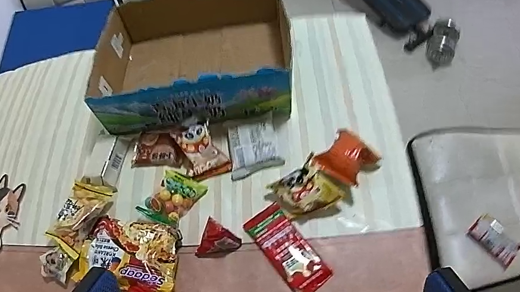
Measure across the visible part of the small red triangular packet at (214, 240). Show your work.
Actual size ≈ 5.6 cm
Edge pixels: (201, 236), (238, 249)
Size in the image = √((238 - 201)² + (249 - 236)²) = 39 px
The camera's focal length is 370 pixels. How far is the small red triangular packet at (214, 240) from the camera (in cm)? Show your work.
Depth = focal length · actual size / size in the image = 370 · 5.6 / 39 = 53.1 cm
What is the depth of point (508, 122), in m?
1.442
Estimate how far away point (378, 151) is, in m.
0.580
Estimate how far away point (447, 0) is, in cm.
185.1
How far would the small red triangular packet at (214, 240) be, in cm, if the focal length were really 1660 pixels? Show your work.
Depth = focal length · actual size / size in the image = 1660 · 5.6 / 39 = 238.4 cm
